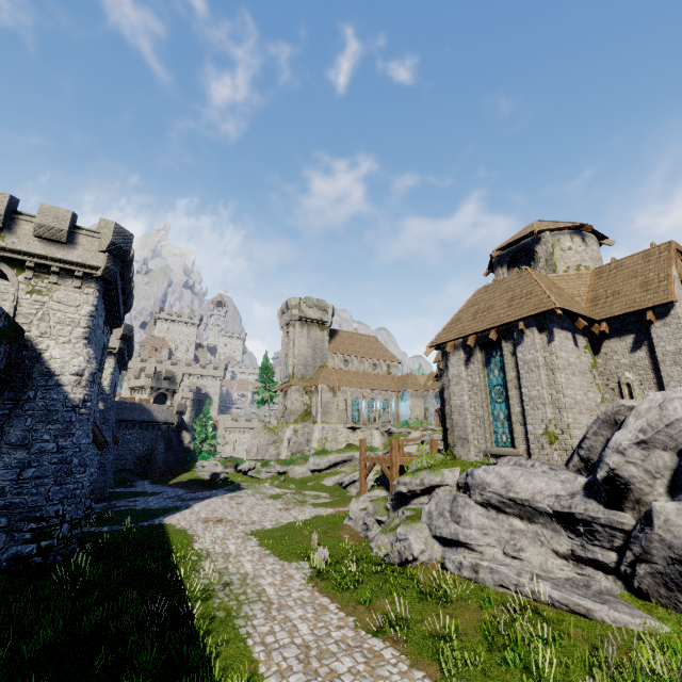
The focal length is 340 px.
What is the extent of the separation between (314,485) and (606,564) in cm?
2984

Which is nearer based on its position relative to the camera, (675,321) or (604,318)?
(675,321)

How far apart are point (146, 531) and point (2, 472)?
24.5 ft

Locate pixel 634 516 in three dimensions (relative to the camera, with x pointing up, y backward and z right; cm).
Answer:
(-465, -905, 779)

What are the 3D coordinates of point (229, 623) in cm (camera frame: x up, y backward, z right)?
(-801, -965, -315)

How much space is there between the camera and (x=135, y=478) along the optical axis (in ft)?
154

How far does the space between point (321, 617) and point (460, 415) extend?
405 inches

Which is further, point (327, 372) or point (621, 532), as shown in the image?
point (327, 372)

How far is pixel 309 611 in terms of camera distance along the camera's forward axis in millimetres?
10375

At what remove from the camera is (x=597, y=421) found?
11.1 m

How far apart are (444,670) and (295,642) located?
3.72m

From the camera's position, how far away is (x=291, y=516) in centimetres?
2281

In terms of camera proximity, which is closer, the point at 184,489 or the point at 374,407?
the point at 184,489

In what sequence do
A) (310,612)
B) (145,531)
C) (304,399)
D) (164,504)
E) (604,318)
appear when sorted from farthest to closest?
(304,399), (164,504), (145,531), (604,318), (310,612)

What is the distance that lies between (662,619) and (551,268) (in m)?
14.6

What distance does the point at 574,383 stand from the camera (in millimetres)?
13430

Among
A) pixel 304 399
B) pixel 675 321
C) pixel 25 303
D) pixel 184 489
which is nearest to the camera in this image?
pixel 675 321

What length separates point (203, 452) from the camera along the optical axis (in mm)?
59156

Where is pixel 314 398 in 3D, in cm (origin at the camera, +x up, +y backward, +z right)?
(-868, -5194, -398)

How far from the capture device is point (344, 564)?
13516 mm

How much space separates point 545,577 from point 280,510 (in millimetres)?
18679

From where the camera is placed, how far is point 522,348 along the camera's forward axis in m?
14.4

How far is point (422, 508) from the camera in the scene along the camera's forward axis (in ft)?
44.7
